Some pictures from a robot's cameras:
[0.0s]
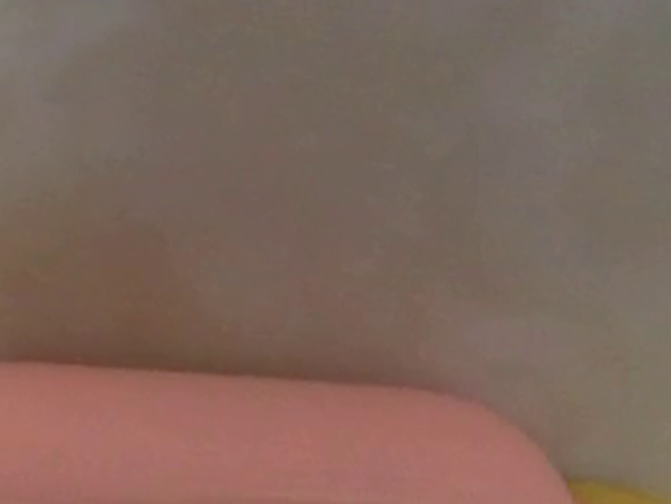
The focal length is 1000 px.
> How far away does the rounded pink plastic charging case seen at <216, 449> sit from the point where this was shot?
0.077m, roughly.
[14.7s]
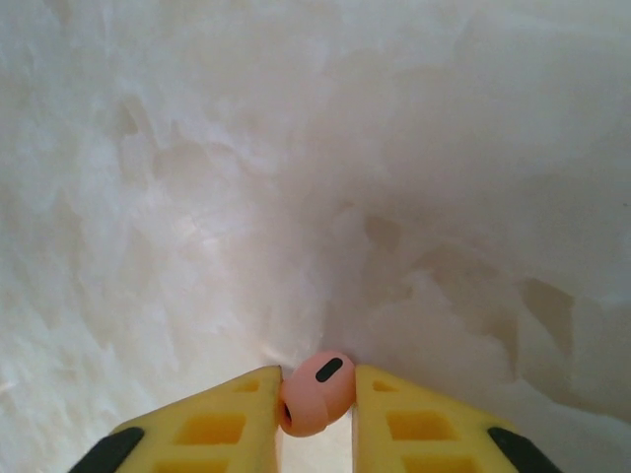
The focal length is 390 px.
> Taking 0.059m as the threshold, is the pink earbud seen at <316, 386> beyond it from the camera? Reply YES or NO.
YES
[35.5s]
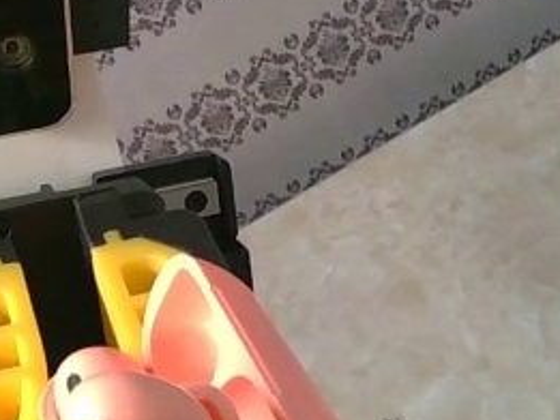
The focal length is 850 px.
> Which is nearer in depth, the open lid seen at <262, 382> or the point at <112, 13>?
It looks like the open lid seen at <262, 382> is nearer.
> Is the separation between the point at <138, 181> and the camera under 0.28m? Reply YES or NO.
YES
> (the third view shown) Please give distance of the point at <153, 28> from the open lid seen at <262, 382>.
The distance is about 0.621m.
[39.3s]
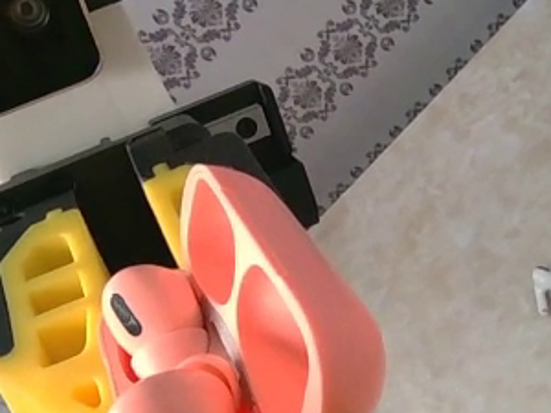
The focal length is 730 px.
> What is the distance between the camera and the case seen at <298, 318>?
Approximately 0.087m.
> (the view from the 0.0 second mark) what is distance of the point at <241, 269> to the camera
The camera is 0.083m from the point at <241, 269>.
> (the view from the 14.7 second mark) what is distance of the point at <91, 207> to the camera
Maybe 0.144m.
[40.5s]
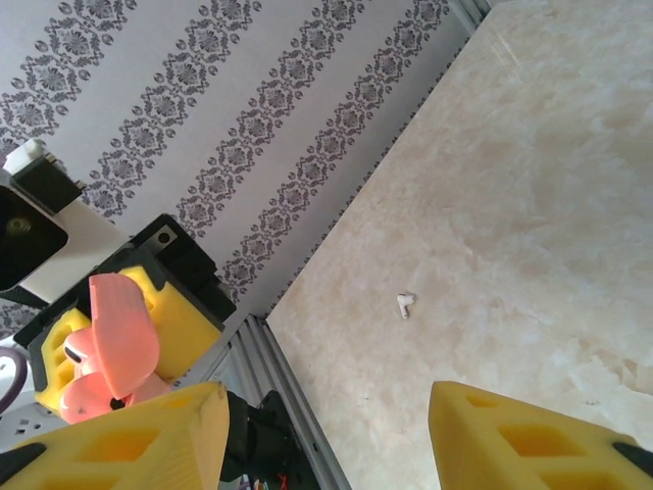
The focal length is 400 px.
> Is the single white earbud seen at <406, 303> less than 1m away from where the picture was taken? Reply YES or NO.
YES
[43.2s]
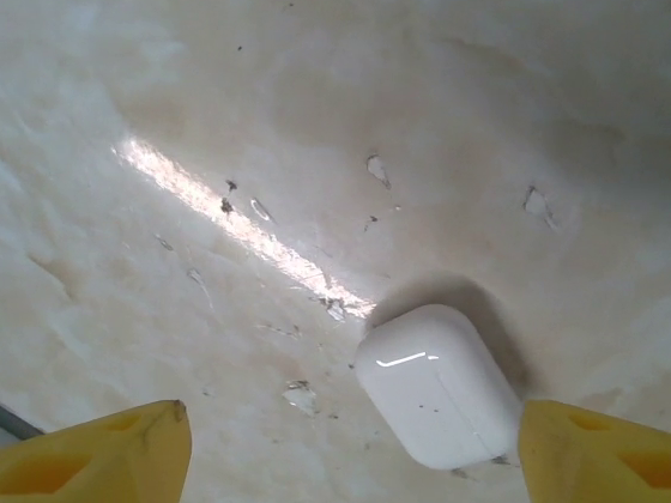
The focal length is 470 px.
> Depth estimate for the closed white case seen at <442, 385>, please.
I'd estimate 0.152m.
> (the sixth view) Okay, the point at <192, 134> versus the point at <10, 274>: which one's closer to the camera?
The point at <192, 134> is in front.
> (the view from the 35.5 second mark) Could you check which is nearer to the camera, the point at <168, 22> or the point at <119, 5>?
Going with the point at <119, 5>.
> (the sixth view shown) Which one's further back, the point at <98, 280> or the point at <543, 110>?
The point at <98, 280>, by depth.
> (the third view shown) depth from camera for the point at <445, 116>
0.745m or so.
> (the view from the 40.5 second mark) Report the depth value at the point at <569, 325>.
About 0.364m.
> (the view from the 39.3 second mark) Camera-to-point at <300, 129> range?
0.751m or so.
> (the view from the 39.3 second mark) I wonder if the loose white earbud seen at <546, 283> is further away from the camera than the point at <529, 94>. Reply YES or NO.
NO
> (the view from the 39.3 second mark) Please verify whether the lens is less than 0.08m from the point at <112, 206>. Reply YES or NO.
NO
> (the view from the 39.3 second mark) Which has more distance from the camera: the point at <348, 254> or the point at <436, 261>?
The point at <348, 254>, I'd say.
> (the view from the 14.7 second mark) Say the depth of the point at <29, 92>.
Looks like 0.158m.
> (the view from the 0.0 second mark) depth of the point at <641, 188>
Approximately 0.079m.
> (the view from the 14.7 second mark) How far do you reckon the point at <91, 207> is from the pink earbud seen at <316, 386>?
Best guess: 0.112m.
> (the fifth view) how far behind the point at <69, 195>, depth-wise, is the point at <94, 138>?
Just about 0.410m.
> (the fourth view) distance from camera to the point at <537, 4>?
I'd estimate 0.646m.
